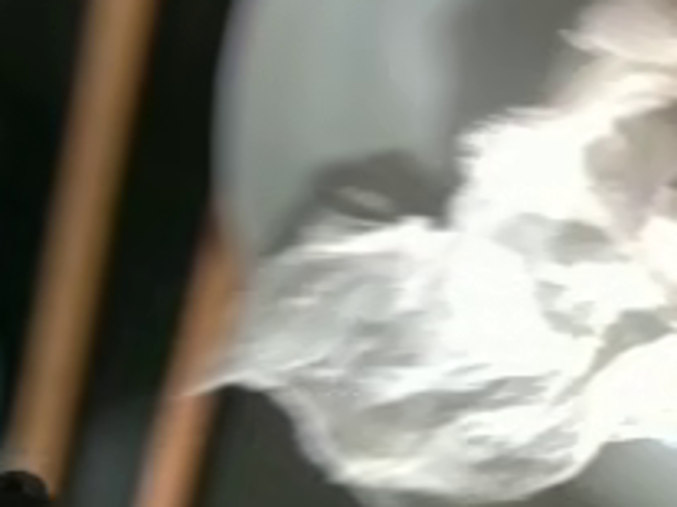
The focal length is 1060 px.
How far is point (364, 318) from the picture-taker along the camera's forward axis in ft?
0.723

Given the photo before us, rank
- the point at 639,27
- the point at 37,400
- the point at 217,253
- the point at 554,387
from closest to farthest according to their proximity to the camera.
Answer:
the point at 639,27 → the point at 554,387 → the point at 217,253 → the point at 37,400

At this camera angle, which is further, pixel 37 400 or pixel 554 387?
pixel 37 400

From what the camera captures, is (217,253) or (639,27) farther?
(217,253)

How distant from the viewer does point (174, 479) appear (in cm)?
24.7

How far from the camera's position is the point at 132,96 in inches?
9.40

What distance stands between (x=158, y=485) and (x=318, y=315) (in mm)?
59

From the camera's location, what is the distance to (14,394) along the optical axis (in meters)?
0.261

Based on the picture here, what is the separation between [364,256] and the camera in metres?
0.220

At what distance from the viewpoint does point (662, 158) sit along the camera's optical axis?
176 mm

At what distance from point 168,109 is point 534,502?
113 mm

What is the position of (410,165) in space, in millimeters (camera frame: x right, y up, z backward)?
(15, 18, -219)

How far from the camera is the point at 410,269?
0.218m

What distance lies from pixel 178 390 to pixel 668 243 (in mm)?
114

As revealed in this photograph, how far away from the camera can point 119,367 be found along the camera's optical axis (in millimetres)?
250

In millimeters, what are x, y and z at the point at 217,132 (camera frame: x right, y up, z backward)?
(-24, 26, -234)

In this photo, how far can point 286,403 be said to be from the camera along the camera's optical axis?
0.707ft

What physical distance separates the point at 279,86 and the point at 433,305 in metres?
0.053

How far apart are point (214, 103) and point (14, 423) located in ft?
0.286

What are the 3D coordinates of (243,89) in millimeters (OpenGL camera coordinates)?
(-17, 31, -208)

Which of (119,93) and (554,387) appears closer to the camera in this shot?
(554,387)

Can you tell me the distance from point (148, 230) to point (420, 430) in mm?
73

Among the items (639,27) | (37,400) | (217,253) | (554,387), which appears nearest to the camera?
(639,27)
